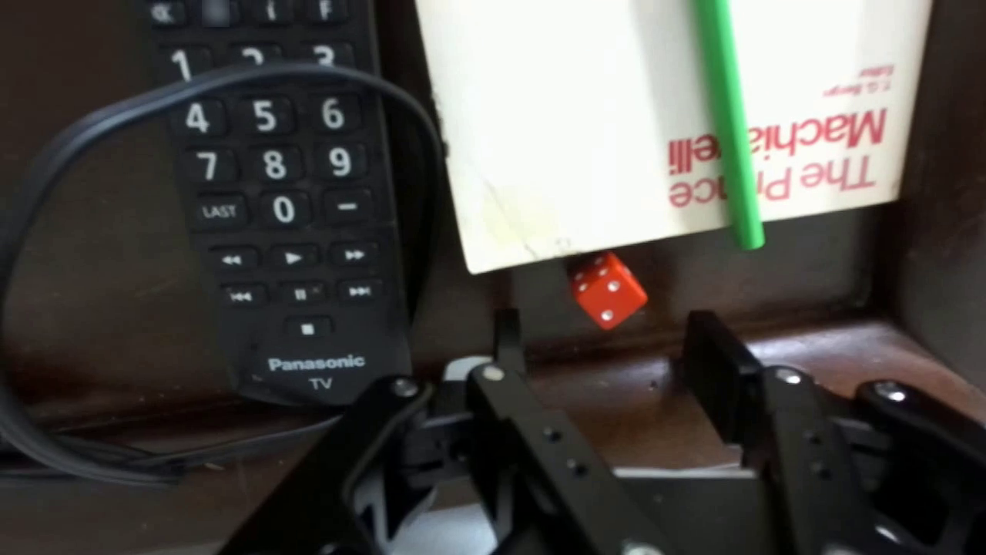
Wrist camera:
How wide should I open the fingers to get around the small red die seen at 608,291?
Approximately 18 millimetres
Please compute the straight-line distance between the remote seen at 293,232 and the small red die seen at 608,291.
Approximately 87 millimetres
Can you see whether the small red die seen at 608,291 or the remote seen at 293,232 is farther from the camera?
The small red die
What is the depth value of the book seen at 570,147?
Approximately 152 millimetres
